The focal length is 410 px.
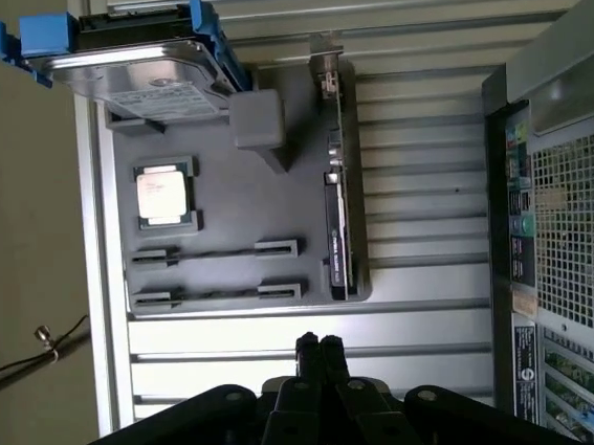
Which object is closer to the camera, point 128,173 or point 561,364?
point 561,364

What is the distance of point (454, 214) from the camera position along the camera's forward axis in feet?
1.16

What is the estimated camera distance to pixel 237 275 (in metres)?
0.35

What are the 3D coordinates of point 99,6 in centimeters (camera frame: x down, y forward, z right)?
(-19.5, 37.3, -17.9)

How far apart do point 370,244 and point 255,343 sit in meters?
0.14

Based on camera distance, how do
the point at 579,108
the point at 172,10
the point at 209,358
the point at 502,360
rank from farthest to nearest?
the point at 209,358 > the point at 502,360 > the point at 579,108 > the point at 172,10

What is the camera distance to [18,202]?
126.7 centimetres

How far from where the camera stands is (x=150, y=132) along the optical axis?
353 millimetres

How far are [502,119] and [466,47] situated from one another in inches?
2.79

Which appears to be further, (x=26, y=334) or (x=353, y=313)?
(x=26, y=334)

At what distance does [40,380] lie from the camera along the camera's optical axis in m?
1.28

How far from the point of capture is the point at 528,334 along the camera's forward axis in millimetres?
335

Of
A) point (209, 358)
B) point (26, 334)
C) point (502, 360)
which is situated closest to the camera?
point (502, 360)

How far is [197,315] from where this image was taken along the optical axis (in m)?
0.37

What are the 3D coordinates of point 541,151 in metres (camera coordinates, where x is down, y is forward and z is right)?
(-0.048, 0.284, 0.166)

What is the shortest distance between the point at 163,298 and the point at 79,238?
1.06m

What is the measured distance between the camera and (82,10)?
0.37 m

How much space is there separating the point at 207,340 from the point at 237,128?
0.733 feet

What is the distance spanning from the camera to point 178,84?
25.7cm

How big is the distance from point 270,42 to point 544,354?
345 millimetres

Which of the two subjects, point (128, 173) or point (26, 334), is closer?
point (128, 173)

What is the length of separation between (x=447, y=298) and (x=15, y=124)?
141.2 cm

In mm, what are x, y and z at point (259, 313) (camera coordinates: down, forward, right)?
(82, 367, -34)
